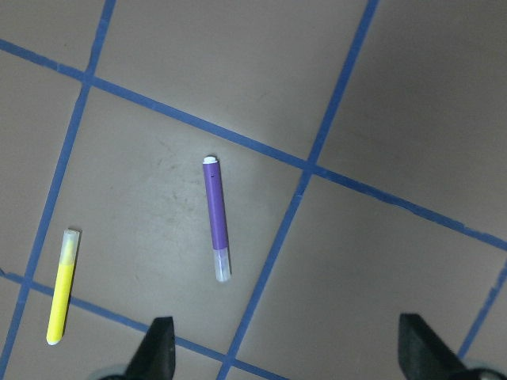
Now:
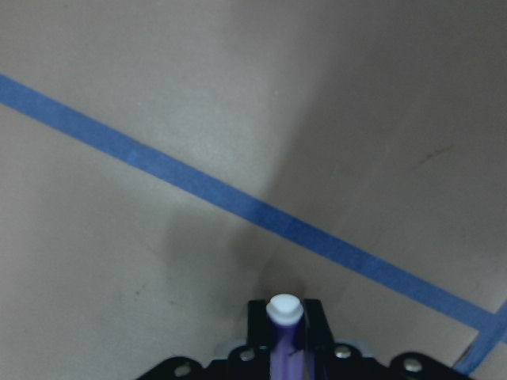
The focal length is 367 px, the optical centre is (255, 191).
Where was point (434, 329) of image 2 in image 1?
[283, 170]
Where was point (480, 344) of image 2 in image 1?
[304, 176]
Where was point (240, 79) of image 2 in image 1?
[191, 74]
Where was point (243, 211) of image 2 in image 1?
[198, 124]
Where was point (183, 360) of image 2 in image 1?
on the gripper
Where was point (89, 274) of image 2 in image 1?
[139, 157]
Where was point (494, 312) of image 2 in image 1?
[306, 160]
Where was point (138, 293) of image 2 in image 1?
[159, 164]
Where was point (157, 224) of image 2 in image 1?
[165, 133]
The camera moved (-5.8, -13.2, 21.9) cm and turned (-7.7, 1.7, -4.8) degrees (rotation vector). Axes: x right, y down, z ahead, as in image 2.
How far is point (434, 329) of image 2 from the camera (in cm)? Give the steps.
Same point in image 1: (283, 170)
Lens distortion: small
Without the rotation = (283, 170) rotated by (7.7, -1.7, 4.8) degrees = (276, 122)
Disparity in y = 122 - 329 = -207 px
Pixels from centre = 122 - 191 = -69 px
Depth = (focal length × move down - pixels from centre × move ahead) / disparity = (367 × (-13.2) - (-69) × 21.9) / (-207) = (-4844.4 - (-1511.1)) / (-207) = -3333.3 / (-207) = 16.1 cm
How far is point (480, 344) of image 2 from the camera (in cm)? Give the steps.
Same point in image 1: (304, 176)
Lens distortion: small
Without the rotation = (304, 176) rotated by (7.7, -1.7, 4.8) degrees = (297, 130)
Disparity in y = 130 - 344 = -214 px
Pixels from centre = 130 - 191 = -61 px
Depth = (focal length × move down - pixels from centre × move ahead) / disparity = (367 × (-13.2) - (-61) × 21.9) / (-214) = (-4844.4 - (-1335.9)) / (-214) = -3508.5 / (-214) = 16.4 cm
